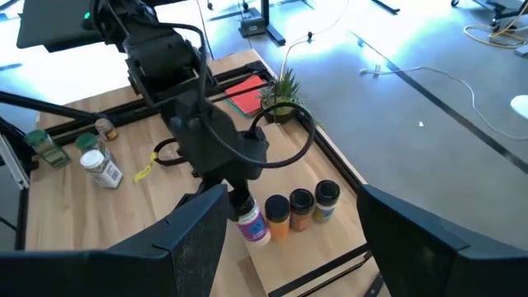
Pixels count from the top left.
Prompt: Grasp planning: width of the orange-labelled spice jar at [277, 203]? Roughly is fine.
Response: 4 cm

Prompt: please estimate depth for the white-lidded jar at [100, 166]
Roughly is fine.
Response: 60 cm

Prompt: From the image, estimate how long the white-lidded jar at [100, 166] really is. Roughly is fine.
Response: 11 cm

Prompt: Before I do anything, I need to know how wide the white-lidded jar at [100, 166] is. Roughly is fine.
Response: 5 cm

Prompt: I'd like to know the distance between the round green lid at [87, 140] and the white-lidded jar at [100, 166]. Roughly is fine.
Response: 8 cm

